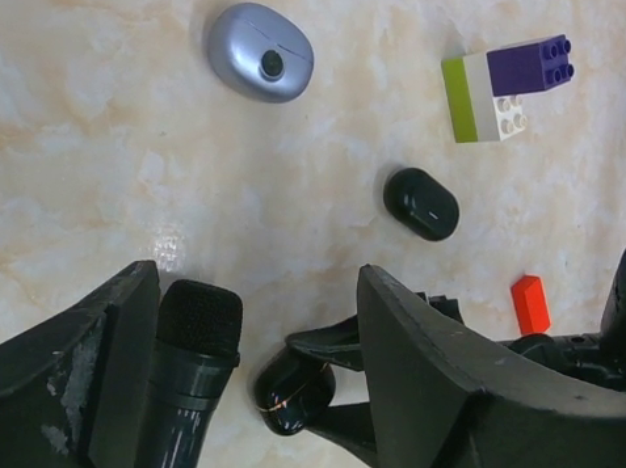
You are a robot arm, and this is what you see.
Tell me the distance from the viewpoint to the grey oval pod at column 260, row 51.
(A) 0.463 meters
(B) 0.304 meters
B
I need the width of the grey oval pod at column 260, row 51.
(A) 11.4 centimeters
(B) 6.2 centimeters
B
